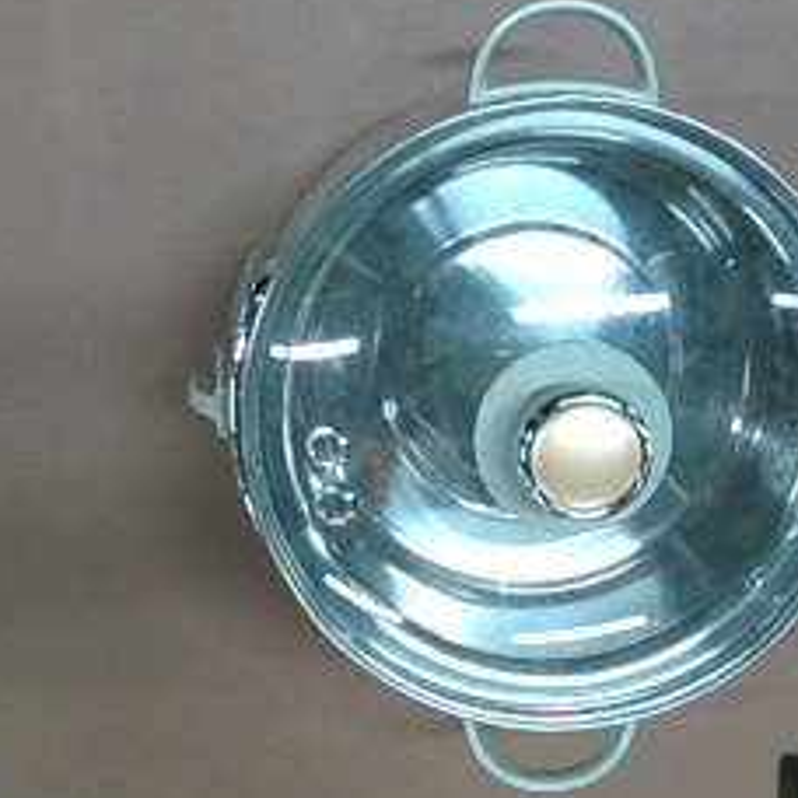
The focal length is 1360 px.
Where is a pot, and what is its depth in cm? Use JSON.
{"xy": [537, 397], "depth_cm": 46.4}
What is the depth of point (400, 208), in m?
0.554
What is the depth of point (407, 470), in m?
0.578
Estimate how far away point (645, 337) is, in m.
0.600
